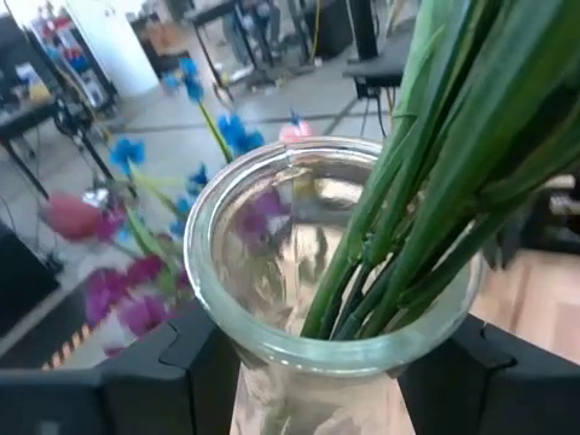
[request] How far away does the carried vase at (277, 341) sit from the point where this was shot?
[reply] About 0.06 m
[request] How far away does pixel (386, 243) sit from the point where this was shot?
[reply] About 0.07 m
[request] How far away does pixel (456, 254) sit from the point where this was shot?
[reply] About 0.06 m
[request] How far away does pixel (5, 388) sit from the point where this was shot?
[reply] About 0.03 m
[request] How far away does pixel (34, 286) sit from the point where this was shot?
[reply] About 2.33 m
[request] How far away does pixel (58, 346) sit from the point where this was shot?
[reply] About 2.00 m
